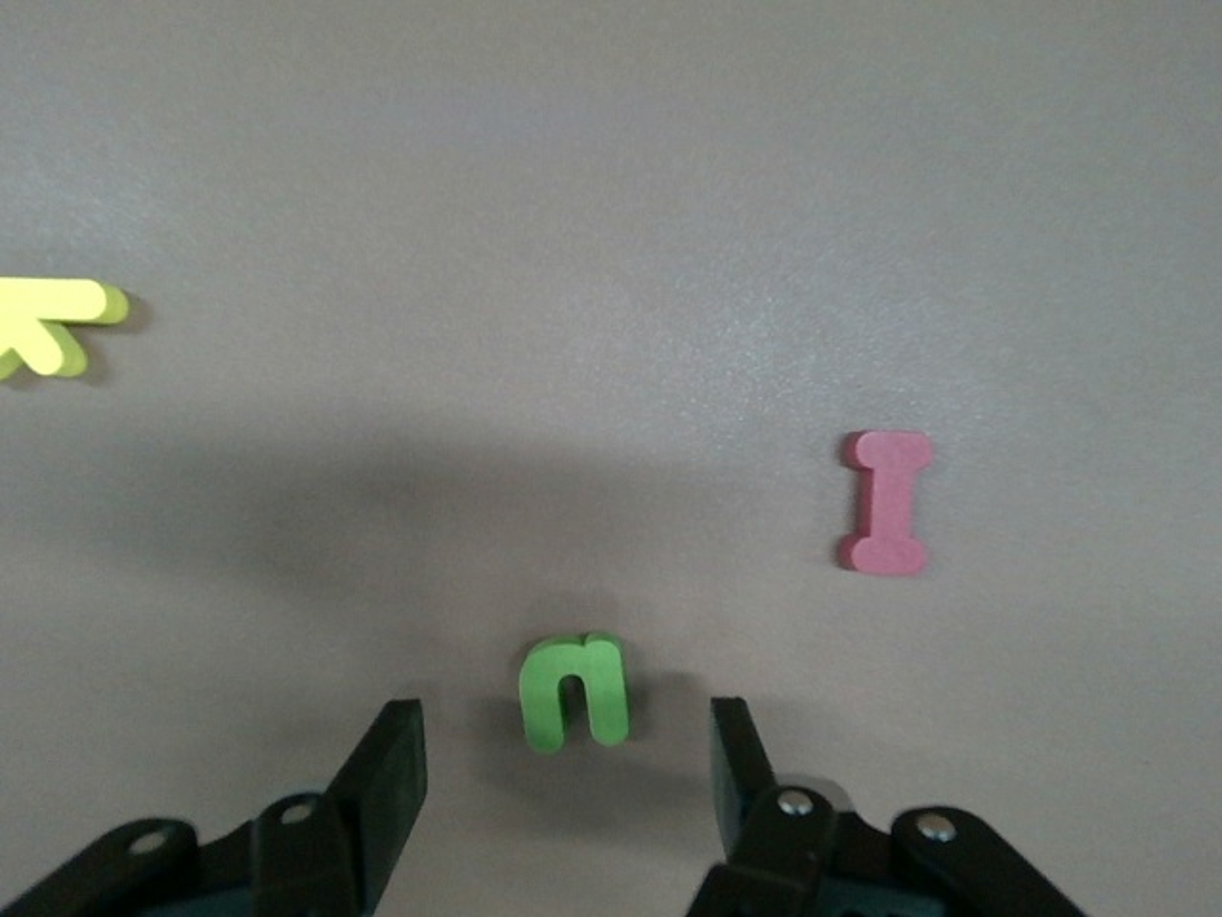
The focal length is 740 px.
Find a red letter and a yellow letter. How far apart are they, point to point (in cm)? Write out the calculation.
Red letter: pixel (884, 499), depth ≈ 16.0 cm
Yellow letter: pixel (48, 325), depth ≈ 15.8 cm
Gap in the image plane ≈ 18.5 cm
Depth gap = 16.0 - 15.8 = 0.2 cm
Distance = sqrt(gap in the image plane^2 + depth gap^2) = sqrt(18.5^2 + 0.2^2) = 18.5 cm
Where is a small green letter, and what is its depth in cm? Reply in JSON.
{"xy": [608, 692], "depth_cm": 16.2}
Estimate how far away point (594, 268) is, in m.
0.165
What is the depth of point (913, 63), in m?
0.164
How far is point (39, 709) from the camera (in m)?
0.168
